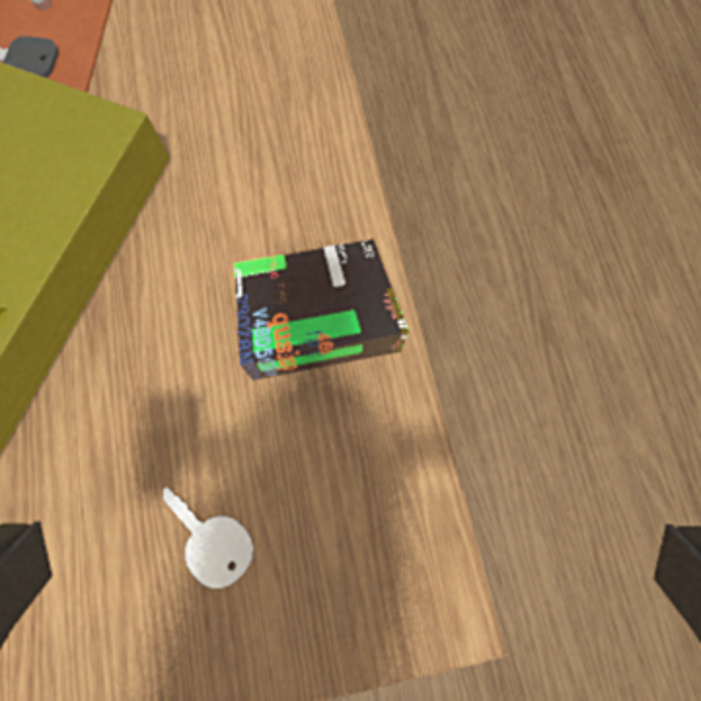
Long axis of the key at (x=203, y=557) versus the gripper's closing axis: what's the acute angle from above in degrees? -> 45
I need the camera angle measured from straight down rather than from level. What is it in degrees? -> 16
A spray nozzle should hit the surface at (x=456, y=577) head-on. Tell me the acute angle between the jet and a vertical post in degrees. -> 0
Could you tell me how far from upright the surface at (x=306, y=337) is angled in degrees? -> 63
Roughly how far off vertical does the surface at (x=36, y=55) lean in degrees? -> 89
